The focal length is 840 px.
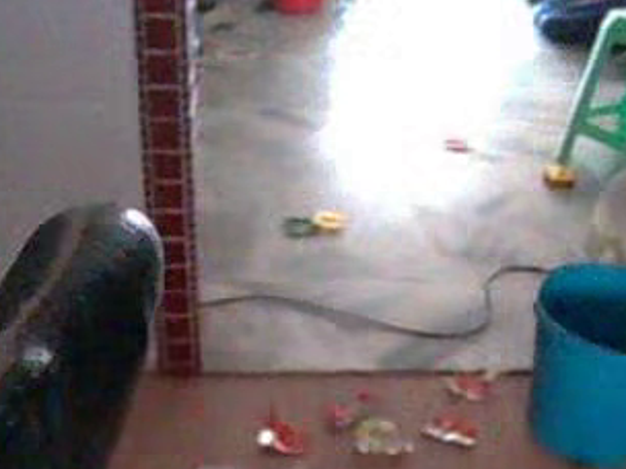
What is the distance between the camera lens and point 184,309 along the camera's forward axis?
1.337 meters

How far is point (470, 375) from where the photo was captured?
55.75 inches

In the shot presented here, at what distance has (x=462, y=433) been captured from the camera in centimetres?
129.0

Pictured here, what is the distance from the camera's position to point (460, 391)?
1382 mm

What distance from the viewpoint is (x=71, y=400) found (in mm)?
75

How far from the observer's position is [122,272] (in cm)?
9.1

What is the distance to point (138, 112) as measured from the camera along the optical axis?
1192 mm

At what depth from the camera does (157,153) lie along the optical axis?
1220 millimetres

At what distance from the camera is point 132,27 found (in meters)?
1.139
